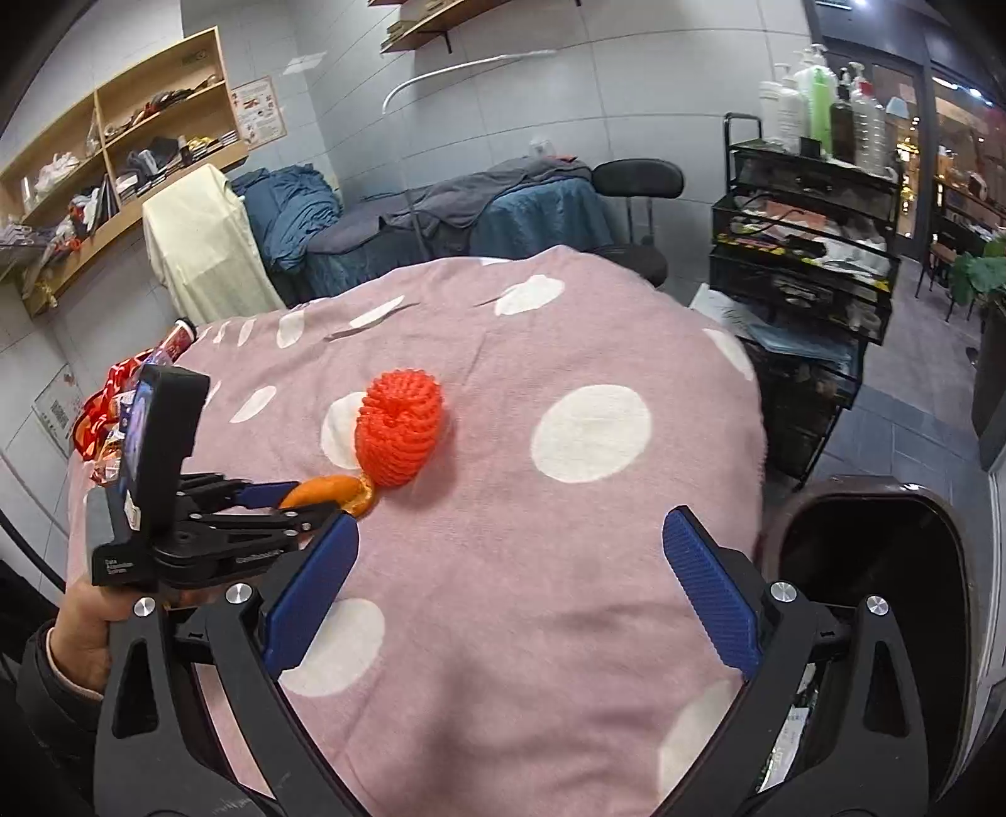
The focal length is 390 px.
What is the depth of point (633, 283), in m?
0.344
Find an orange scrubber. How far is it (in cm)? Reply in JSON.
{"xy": [403, 404], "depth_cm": 23.7}
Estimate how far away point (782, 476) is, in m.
0.866
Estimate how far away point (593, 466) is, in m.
0.198
